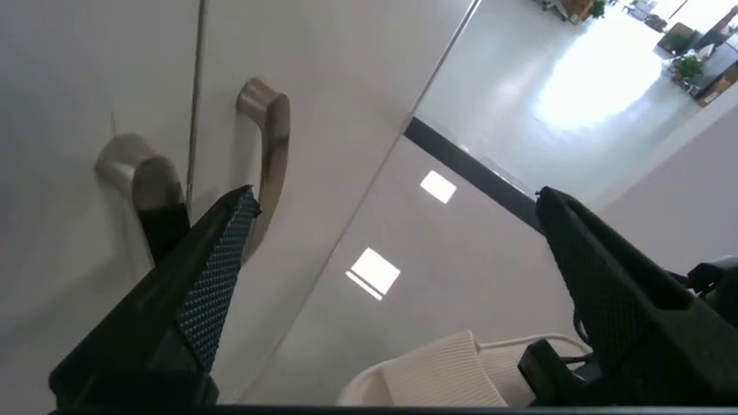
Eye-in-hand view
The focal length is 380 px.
How far back from the lens is the point at 398,387? A rough figure will do.
It's about 27 centimetres away.

how far away is the point at 452,386 from the camera in this shot
A rough figure will do.
I'd say 26 centimetres.

Now find how far the point at 574,398 is from the point at 407,389. A rough figure will do.
Close to 11 centimetres.

